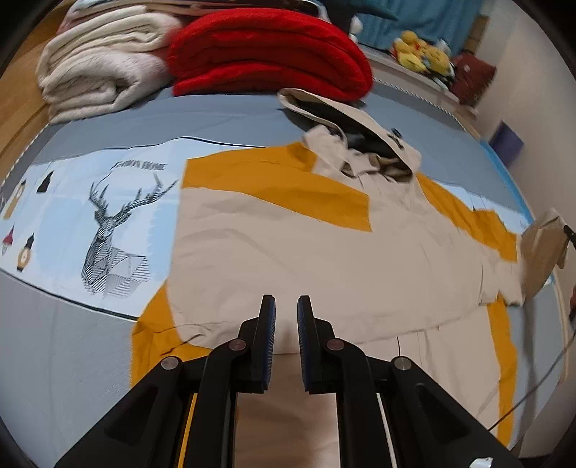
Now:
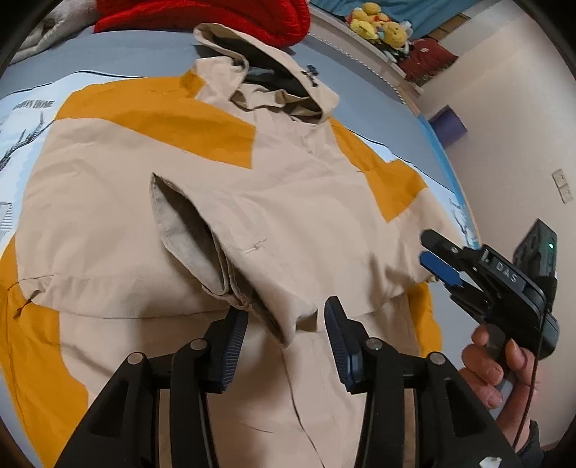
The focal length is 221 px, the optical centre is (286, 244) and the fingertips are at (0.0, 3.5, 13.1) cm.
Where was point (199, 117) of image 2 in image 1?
[326, 191]
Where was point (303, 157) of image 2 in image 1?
[405, 215]
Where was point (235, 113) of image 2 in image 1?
[348, 183]
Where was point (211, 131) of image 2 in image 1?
[336, 202]
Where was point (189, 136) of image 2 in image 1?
[321, 207]
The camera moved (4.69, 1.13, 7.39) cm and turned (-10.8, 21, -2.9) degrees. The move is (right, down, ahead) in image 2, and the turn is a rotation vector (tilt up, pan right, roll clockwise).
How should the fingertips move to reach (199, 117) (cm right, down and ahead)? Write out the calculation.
In image 1: (326, 191)
Lens distortion: too large to triangulate
Depth: about 19.4 cm
Right of the camera: about -9.2 cm
Down from the camera: about -13.4 cm
From the fingertips = (right, down, depth) - fingertips = (-9.2, -13.4, 19.4) - (0.0, 3.5, 13.1) = (-9.2, -16.9, 6.3) cm
Between the fingers? no
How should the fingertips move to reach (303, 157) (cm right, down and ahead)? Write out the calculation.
In image 1: (405, 215)
Lens distortion: too large to triangulate
Depth: about 28.2 cm
Right of the camera: about 2.3 cm
Down from the camera: about -11.7 cm
From the fingertips = (right, down, depth) - fingertips = (2.3, -11.7, 28.2) - (0.0, 3.5, 13.1) = (2.3, -15.2, 15.1) cm
Between the fingers? no
